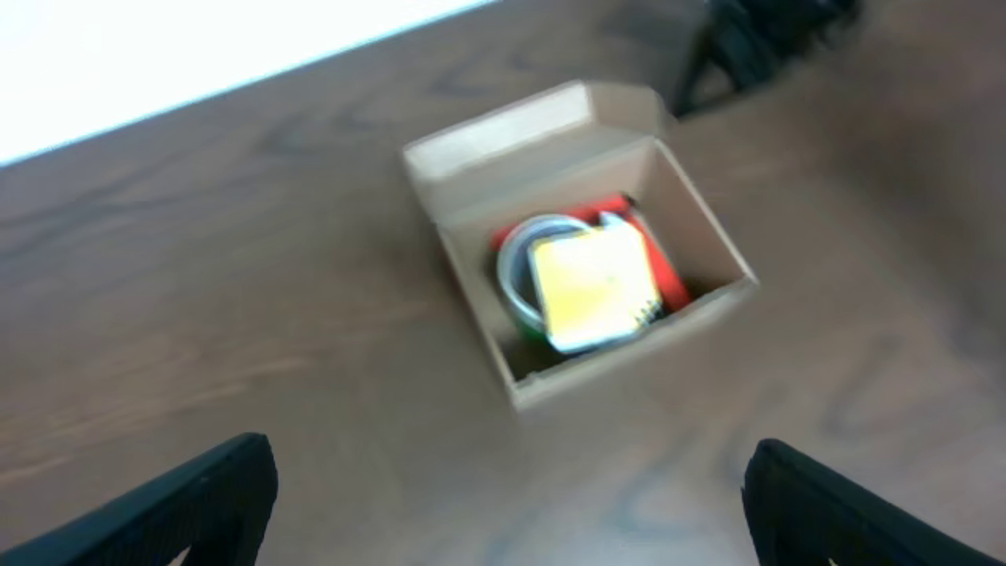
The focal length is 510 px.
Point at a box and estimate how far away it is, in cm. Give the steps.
Pixel: (568, 148)
Edges: (526, 100), (640, 356)
Span in pixels = √((640 - 526)² + (356 - 100)²) = 280 px
Physical span ≈ 27.0 cm
Distance = focal length × physical span / span in pixels = 510 × 27.0 / 280 = 49.2 cm
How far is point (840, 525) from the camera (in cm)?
6.9
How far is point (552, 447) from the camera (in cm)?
41.9
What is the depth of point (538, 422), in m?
0.427
